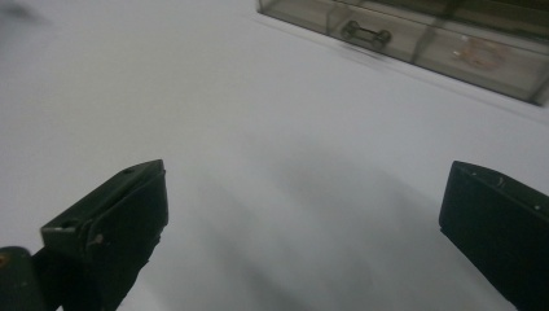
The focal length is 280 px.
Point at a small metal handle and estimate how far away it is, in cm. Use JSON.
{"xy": [354, 31], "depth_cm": 20.9}
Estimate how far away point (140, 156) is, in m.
0.176
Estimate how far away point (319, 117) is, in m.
0.179
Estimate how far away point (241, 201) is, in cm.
15.0
